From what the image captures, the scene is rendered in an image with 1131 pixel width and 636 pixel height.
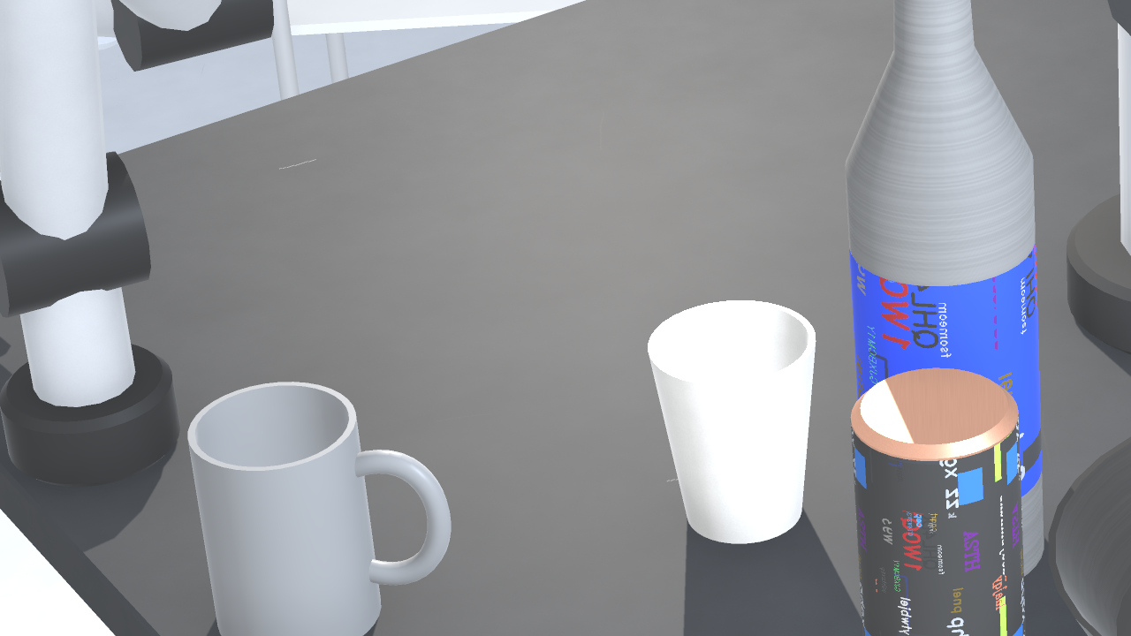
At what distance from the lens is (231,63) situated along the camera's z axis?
3.608 m

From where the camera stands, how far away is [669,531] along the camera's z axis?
5.403 feet

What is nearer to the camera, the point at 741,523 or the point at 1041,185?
the point at 741,523

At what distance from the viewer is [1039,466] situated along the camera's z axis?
1583mm

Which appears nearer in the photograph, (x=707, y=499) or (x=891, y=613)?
(x=891, y=613)

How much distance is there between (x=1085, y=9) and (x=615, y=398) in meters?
0.459

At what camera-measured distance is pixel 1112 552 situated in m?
1.570

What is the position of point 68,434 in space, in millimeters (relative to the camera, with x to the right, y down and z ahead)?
(-225, 53, 1703)

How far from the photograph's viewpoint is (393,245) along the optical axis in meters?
1.897

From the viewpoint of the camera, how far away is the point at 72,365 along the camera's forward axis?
1704 mm

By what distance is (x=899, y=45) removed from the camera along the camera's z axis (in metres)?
1.491

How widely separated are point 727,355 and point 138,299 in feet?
1.182

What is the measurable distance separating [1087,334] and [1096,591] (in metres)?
0.239

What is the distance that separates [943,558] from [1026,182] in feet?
0.511

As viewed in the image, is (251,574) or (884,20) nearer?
(251,574)

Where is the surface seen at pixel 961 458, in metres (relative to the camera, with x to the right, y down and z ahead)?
(0.153, 0.054, 1.459)

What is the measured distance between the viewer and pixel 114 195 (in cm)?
167.6
